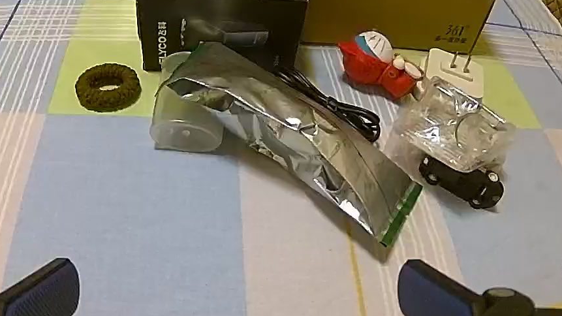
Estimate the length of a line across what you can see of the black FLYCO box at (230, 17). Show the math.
True size ≈ 12.7 cm
Edge pixels: (138, 17), (303, 17)
Size in pixels = 303 − 138 = 165 px
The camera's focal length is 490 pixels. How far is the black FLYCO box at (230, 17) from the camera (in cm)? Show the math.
Distance from the camera = focal length × true size / size in pixels = 490 × 12.7 / 165 = 37.7 cm
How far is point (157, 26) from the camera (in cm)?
36.4
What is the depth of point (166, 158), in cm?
34.0
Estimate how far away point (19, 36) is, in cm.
41.8
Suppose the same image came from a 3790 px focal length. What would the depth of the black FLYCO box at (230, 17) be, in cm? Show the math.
Distance from the camera = focal length × true size / size in pixels = 3790 × 12.7 / 165 = 291.7 cm
